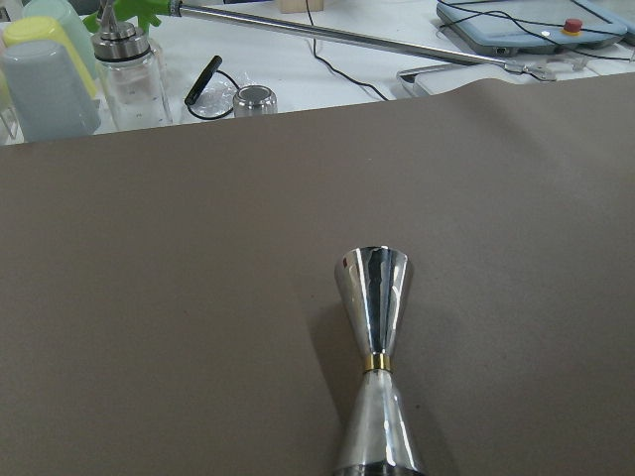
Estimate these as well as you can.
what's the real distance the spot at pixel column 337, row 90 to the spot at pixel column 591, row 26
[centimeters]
51.4 cm
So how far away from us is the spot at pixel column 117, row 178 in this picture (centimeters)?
38.0 cm
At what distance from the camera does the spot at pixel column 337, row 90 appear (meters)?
0.720 m
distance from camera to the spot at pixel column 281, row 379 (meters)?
0.251 m
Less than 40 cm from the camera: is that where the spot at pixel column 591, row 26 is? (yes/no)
no
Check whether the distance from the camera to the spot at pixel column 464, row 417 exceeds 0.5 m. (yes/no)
no
